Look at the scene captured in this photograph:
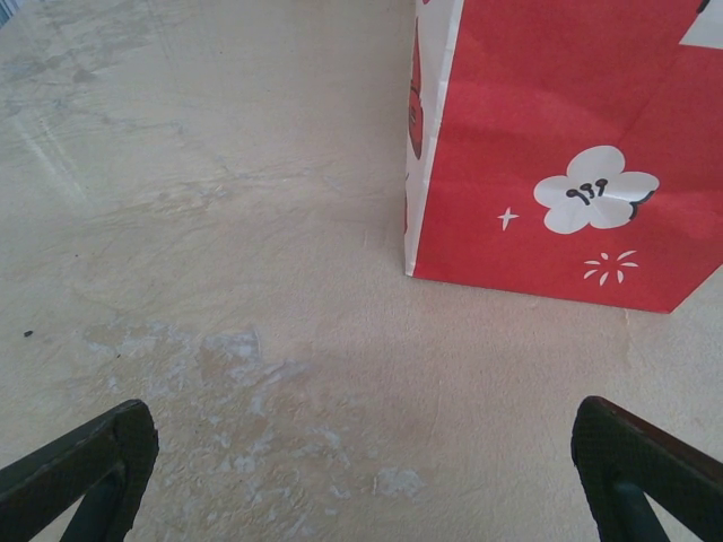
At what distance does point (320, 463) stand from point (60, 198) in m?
0.194

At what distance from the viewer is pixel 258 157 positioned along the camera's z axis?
0.246m

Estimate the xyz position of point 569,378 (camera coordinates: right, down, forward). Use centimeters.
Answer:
(8.0, 4.2, 16.5)

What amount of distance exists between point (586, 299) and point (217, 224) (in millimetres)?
172

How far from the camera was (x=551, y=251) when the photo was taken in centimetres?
16.4

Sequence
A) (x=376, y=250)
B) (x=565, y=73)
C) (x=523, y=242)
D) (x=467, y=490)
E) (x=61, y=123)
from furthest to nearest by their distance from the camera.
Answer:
(x=61, y=123)
(x=376, y=250)
(x=523, y=242)
(x=467, y=490)
(x=565, y=73)

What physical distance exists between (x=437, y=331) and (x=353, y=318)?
0.035m

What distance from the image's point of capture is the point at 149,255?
8.06 inches

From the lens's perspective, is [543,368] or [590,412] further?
[543,368]

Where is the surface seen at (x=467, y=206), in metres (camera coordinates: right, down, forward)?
(0.039, -0.022, 0.154)

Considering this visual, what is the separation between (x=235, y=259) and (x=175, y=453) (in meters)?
0.086

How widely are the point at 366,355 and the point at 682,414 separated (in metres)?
0.116

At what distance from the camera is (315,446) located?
0.498 feet

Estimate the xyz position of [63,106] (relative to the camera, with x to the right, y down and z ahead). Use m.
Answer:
(-0.189, -0.104, 0.281)

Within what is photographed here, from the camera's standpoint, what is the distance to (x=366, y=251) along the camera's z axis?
0.204 meters

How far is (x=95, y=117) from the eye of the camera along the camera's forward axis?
27.3 centimetres

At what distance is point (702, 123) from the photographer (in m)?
0.116

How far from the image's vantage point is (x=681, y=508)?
64 mm

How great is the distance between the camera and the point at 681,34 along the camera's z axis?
0.327 feet

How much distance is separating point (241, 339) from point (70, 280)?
88 mm

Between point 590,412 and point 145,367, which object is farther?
point 145,367

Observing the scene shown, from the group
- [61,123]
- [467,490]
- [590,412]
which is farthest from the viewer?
[61,123]

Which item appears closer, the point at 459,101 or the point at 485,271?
the point at 459,101
